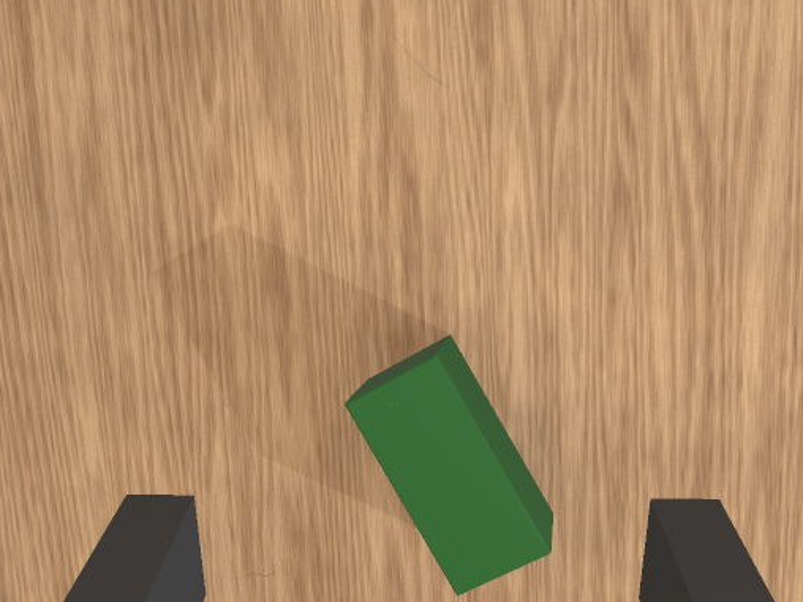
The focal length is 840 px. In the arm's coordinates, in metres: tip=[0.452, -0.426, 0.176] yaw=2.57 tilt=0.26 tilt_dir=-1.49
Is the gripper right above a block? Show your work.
Block: pixel (454, 466)
Where the gripper would land: (492, 369)
Gap right in the picture ~ -0.008 m
Gap up in the picture ~ -0.023 m
Picture right, in the arm's axes = (cos(yaw), sin(yaw)) = (cos(2.57), sin(2.57)) = (-0.841, 0.541)
Picture up, in the arm's axes = (-sin(yaw), cos(yaw)) = (-0.541, -0.841)
Move = gap right * picture right + gap up * picture up = -0.008 * (-0.841, 0.541) + (-0.023) * (-0.541, -0.841) = (0.019, 0.015) m
New position = tip + move = (0.452, -0.426) + (0.019, 0.015) = (0.471, -0.411) m
Length of the move = sqrt(0.019**2 + 0.015**2) = 0.024 m
Lined up (within 0.02 m)? 0.024 >= 0.02, so no
